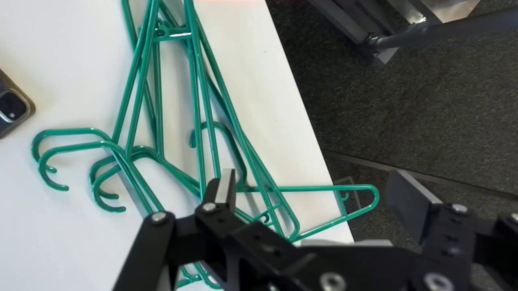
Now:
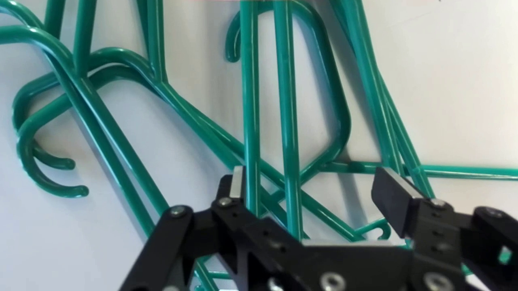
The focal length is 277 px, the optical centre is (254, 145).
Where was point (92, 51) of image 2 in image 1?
[133, 145]
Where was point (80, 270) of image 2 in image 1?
[117, 252]
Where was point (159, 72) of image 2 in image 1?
[161, 153]
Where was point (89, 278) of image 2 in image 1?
[122, 256]
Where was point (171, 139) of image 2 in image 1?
[165, 182]
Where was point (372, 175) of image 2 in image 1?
[259, 192]
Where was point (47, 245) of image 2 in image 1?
[100, 239]
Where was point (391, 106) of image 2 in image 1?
[261, 163]
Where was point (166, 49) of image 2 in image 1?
[163, 144]
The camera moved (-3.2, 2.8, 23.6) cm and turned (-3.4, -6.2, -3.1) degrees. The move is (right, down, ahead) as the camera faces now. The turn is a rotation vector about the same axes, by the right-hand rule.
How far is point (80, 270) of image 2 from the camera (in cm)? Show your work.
In image 1: (117, 252)
Lens distortion: small
Corrected for the turn = (117, 252) rotated by (3.4, 6.2, 3.1) degrees = (150, 223)
Parallax in x = 150 − 80 = 70 px
Pixels from centre = 150 − 254 = -104 px
Depth = (focal length × move right − pixels from centre × move ahead) ÷ parallax = (277 × (-3.2) − (-104) × 23.6) ÷ 70 = (-886.4 − (-2454.4)) ÷ 70 = 1568 ÷ 70 = 22.4 cm
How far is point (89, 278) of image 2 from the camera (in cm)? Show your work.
In image 1: (122, 256)
Lens distortion: small
Corrected for the turn = (122, 256) rotated by (3.4, 6.2, 3.1) degrees = (154, 227)
Parallax in x = 154 − 89 = 65 px
Pixels from centre = 154 − 254 = -100 px
Depth = (focal length × move right − pixels from centre × move ahead) ÷ parallax = (277 × (-3.2) − (-100) × 23.6) ÷ 65 = (-886.4 − (-2360)) ÷ 65 = 1473.6 ÷ 65 = 22.7 cm
